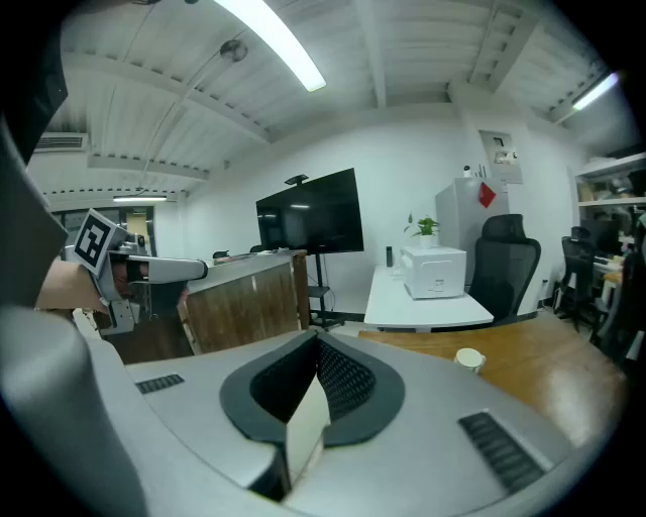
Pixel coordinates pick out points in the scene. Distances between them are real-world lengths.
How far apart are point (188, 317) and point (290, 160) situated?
7.019ft

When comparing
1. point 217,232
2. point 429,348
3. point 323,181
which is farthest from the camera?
point 217,232

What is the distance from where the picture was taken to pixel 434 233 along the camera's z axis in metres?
1.391

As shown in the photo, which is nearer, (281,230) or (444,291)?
(444,291)

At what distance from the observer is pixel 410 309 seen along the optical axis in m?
0.663

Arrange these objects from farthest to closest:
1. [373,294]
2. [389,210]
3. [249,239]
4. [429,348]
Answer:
1. [249,239]
2. [389,210]
3. [373,294]
4. [429,348]

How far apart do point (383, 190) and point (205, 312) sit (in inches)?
71.51

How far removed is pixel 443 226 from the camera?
3.891 ft

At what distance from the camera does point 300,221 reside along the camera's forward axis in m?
1.438

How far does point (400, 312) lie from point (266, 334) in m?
0.711

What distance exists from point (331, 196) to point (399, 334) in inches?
44.12

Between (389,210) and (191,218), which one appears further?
(191,218)

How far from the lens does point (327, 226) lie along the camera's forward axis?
1316 mm

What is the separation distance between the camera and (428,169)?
1.303m

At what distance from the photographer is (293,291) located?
1.031 m

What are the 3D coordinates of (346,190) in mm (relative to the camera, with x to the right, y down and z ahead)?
(225, -543, 1183)

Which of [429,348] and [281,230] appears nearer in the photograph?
[429,348]

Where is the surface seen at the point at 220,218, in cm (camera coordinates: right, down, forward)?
(-188.2, -71.9, 256.6)

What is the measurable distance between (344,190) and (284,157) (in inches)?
52.55

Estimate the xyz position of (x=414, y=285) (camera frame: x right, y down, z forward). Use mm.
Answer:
(505, 154, 726)

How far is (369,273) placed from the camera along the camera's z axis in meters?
1.713

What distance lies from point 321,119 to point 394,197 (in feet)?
4.699

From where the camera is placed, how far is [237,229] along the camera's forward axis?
241.5 centimetres
